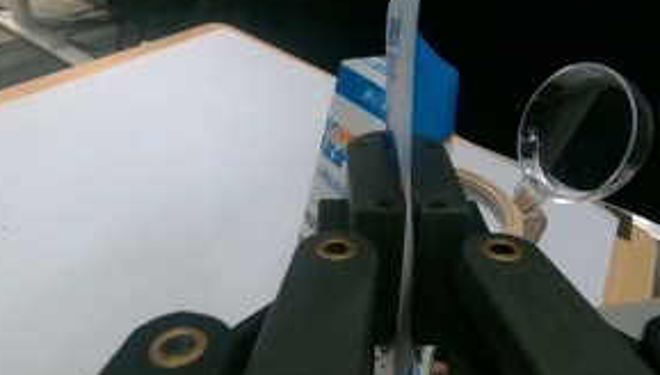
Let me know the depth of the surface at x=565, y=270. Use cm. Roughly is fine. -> 40
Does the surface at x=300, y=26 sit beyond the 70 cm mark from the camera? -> Yes.
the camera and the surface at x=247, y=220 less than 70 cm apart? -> Yes.
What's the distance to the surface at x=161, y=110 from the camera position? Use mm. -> 472
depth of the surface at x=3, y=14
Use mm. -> 1864
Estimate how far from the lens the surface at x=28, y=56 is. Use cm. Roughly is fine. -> 171
